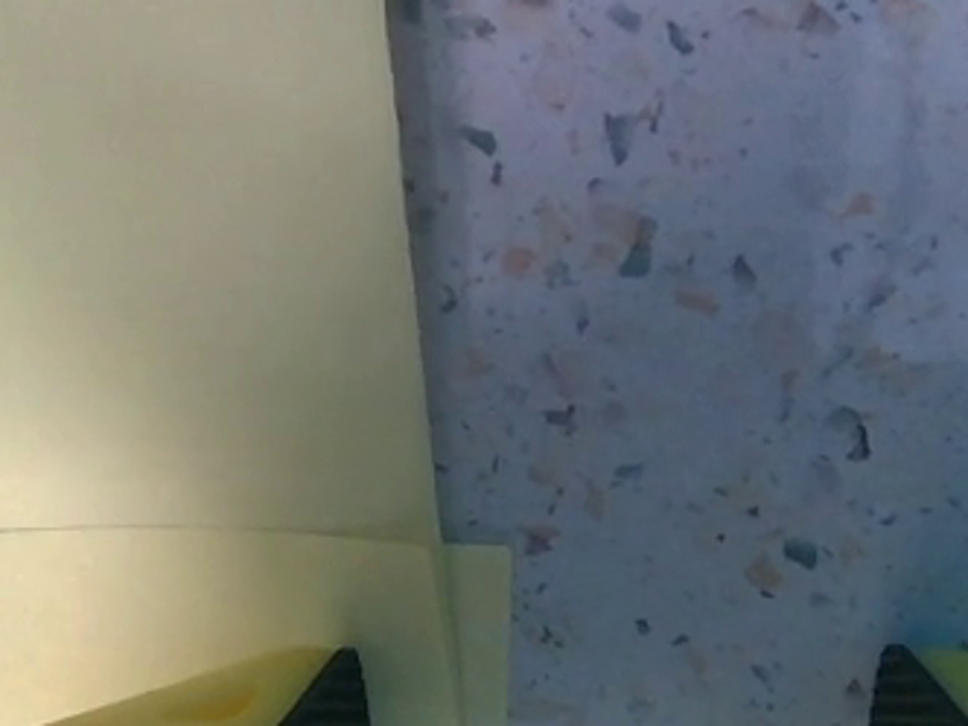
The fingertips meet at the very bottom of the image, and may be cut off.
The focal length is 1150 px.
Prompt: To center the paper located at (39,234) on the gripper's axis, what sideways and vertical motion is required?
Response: Shift 4.5 centimeters to the left and 3.7 centimeters up.

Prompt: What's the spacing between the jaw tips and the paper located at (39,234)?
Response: Around 5.9 centimeters, I'd say.

